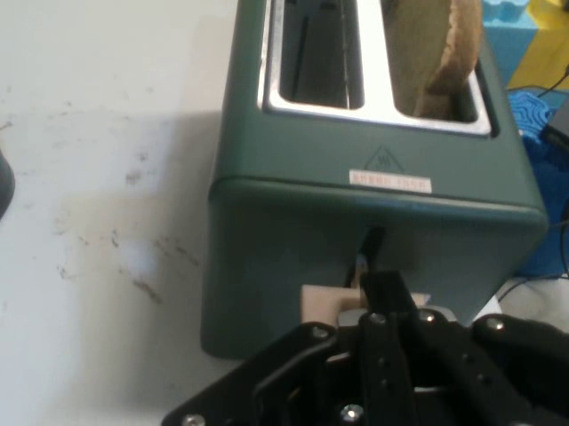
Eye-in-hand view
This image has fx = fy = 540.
what is the distance from camera to the toaster at [293, 257] minus the distance to the spot at pixel [518, 343]
Measure in inches. A rough figure will do. Tell me briefly.

The toaster at [293, 257] sits 3 in further back.

what is the distance from camera to the spot at pixel [143, 164] minus the distance to the bread at [449, 53]
Measure in inches. A rough figure will do. Tell me briefly.

The spot at pixel [143, 164] sits 6 in further back.

what is the distance from camera to the spot at pixel [195, 341] minus the distance to the spot at pixel [427, 131]
Measure in inches. A rough figure will do. Tell me briefly.

The spot at pixel [195, 341] sits 4 in further back.

what is the distance from camera to the spot at pixel [209, 221] minus the distance to the spot at pixel [392, 363]
Measure in inches. A rough figure will do. Tell me briefly.

The spot at pixel [209, 221] sits 3 in further back.

what is distance of the spot at pixel [199, 19] to the camera
Measure in inches. A rough figure will do. Tell me briefly.

20 in, roughly.

Say how far the bread at [449, 53] is from the toaster at [293, 257]. Measure in inches. A rough figure will do. Tell me briefly.

About 4 in, straight-line.

